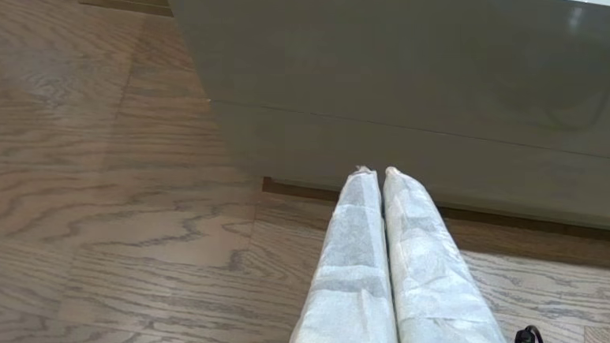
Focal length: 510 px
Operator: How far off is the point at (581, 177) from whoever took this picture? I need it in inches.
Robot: 26
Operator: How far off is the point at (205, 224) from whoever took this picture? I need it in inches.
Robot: 37
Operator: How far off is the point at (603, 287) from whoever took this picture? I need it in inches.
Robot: 35
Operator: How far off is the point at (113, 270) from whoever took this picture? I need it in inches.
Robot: 36
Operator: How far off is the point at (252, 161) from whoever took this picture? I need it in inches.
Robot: 33
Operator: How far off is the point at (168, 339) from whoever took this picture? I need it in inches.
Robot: 34
